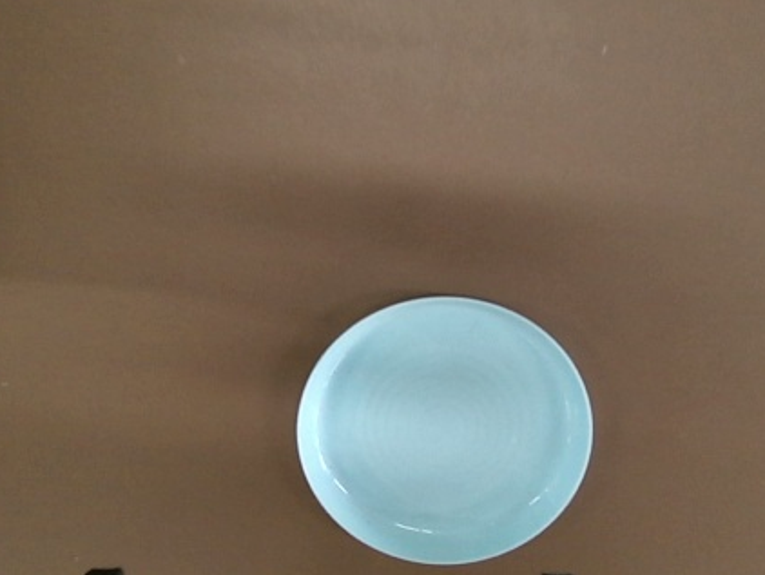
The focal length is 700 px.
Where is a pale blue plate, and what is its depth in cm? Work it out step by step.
Position in the image: (445, 414)
Endpoints: (298, 430), (591, 430)
Span in pixels = 591 − 298 = 293 px
True span ≈ 18.5 cm
Distance = focal length × true span ÷ span in pixels = 700 × 18.5 ÷ 293 = 44.2 cm
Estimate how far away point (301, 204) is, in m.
0.423
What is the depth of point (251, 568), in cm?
50.2
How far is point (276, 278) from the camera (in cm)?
43.8
